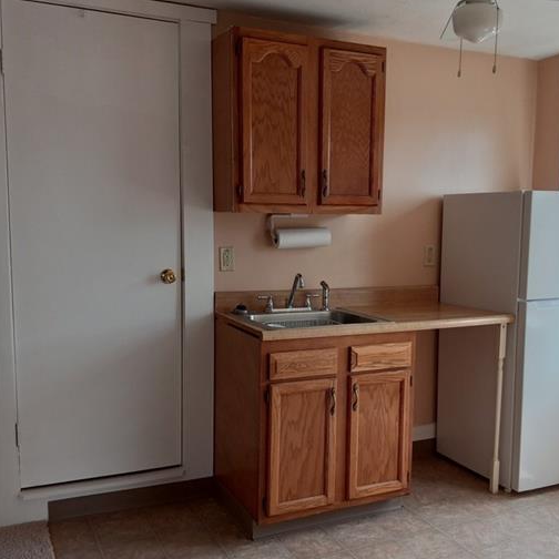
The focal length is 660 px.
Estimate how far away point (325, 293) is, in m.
3.337
